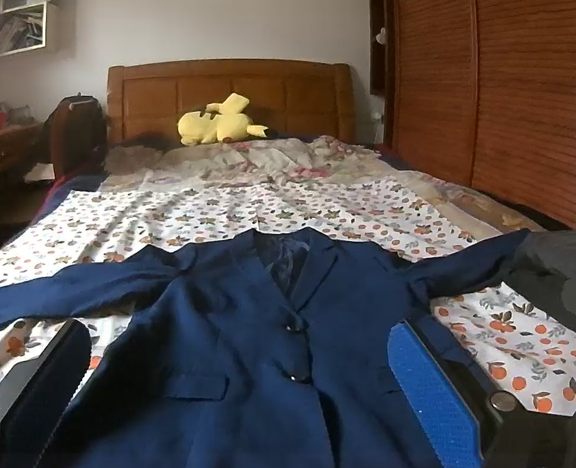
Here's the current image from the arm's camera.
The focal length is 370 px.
Question: Estimate how far the spot at pixel (279,463) lies from the spot at pixel (272,50) in the physical scene.
Answer: about 2.26 m

Question: Which object has the greater depth, the spot at pixel (136,131) or the spot at pixel (279,463)?
Answer: the spot at pixel (136,131)

Question: distance from the spot at pixel (65,72) to the spot at pixel (286,106)?
Answer: about 1.44 m

Question: distance the spot at pixel (87,129) and the spot at pixel (109,459)
Answer: about 1.65 m

Question: From the camera's point of view, is the spot at pixel (87,129) or the spot at pixel (286,106) farther away?
Answer: the spot at pixel (286,106)

